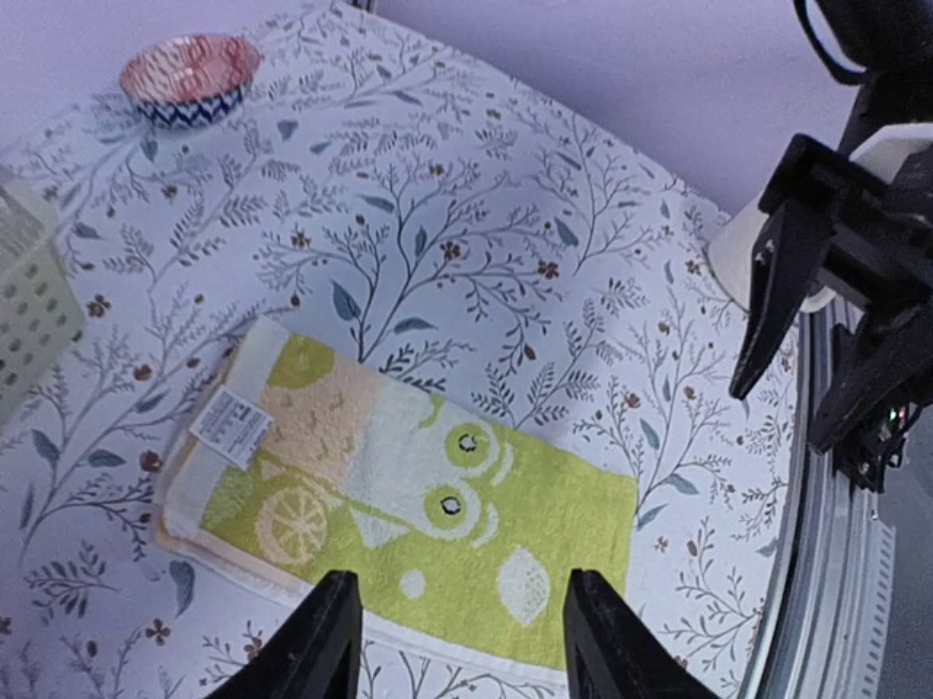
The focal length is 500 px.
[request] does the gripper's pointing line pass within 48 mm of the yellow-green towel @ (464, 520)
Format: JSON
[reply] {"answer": false}
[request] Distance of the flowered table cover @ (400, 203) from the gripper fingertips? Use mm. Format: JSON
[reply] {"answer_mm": 316}
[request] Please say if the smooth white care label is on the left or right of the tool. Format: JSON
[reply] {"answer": "left"}
